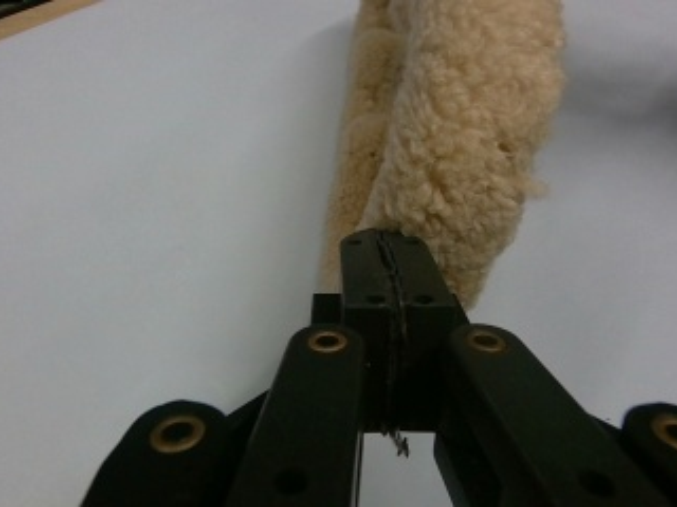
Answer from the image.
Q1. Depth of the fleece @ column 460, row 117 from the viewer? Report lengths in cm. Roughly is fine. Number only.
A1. 11

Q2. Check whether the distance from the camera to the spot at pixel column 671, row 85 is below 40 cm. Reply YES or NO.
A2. YES

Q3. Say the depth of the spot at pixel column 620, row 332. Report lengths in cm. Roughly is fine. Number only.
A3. 18

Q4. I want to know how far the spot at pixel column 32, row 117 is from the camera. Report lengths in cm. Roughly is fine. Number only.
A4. 28

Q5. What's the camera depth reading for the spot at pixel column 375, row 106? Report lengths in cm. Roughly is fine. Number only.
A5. 20

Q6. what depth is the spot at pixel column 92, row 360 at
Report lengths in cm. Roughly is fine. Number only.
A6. 18

